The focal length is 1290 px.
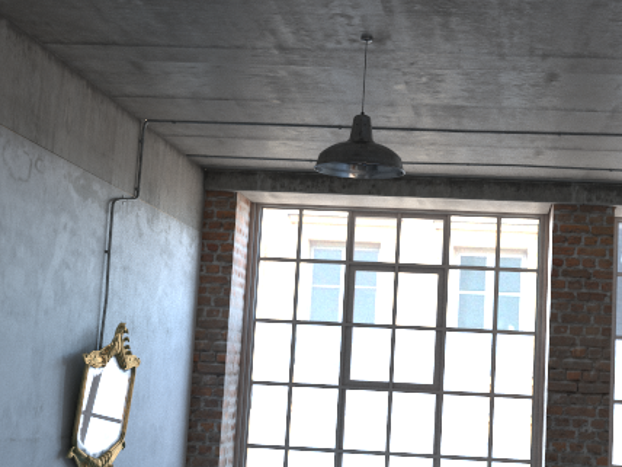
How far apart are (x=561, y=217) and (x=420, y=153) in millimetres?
1775

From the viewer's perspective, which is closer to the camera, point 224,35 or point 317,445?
point 224,35

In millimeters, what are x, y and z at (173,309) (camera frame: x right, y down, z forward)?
(-1167, 642, 11100)

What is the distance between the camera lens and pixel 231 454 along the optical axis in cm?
1230

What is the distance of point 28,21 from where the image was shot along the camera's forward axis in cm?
725

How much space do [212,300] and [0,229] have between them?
15.7 ft

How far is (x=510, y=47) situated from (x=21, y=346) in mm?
3316

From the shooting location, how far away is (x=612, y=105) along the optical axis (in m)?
8.38

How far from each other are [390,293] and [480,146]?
2779 mm

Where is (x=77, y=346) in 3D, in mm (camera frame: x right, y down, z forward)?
(-1539, 748, 8653)

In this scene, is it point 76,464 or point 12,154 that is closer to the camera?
point 12,154

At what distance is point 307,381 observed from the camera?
1250 cm

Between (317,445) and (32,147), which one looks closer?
(32,147)

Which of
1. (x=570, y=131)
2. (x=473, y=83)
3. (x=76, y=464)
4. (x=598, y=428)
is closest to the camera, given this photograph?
(x=473, y=83)

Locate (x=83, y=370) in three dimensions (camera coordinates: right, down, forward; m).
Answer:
(-1.47, 0.89, 8.51)

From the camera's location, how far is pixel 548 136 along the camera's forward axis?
9520 millimetres

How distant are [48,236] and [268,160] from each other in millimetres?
3646

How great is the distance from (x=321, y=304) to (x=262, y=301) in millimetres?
588

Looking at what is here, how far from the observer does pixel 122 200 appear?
9377 mm

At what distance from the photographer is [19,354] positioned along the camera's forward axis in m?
7.62

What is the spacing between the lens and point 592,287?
11.5 metres

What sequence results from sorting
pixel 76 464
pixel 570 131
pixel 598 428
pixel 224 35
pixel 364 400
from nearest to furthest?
pixel 224 35 < pixel 76 464 < pixel 570 131 < pixel 598 428 < pixel 364 400

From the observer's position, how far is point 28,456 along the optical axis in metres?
7.85
